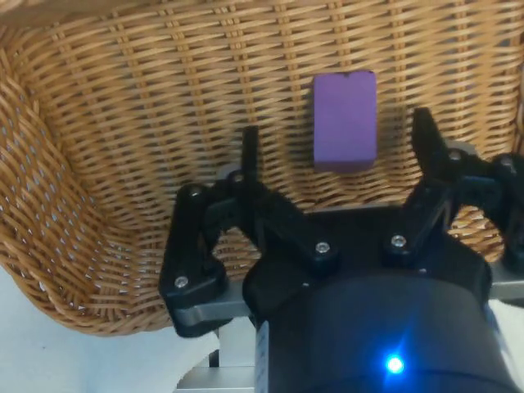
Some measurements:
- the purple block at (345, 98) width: 0.029 m
